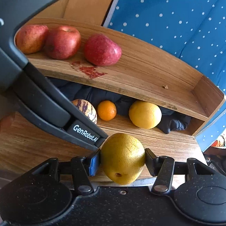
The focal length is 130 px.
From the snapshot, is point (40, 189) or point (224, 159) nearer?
point (40, 189)

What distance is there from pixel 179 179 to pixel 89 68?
0.247 metres

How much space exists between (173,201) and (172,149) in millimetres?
211

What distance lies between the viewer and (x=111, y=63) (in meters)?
0.223

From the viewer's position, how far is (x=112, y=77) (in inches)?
8.46

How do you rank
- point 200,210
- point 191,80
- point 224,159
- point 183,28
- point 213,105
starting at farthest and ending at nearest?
1. point 224,159
2. point 191,80
3. point 213,105
4. point 183,28
5. point 200,210

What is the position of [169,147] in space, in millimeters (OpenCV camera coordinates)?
(112, 67, 235)

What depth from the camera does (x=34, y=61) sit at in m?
0.179

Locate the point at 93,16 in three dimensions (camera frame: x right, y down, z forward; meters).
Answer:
(-0.044, -0.202, 0.217)

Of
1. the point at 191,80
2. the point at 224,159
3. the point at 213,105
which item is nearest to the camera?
the point at 213,105

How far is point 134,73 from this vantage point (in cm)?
26.0

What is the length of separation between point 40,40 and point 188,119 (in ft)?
1.147

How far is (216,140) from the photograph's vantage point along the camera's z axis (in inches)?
37.21

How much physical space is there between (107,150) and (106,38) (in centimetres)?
17.8

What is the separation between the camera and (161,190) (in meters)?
0.051

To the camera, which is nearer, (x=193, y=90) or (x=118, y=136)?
(x=118, y=136)

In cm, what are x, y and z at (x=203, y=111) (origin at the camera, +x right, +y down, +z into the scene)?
(22.2, -0.6, 26.3)

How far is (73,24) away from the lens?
214 millimetres

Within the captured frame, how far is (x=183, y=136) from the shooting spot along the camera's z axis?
0.275 meters

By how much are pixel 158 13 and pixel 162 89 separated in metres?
0.169

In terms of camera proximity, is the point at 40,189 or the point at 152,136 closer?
the point at 40,189

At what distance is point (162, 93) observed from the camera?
23.9cm

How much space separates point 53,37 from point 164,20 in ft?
0.724
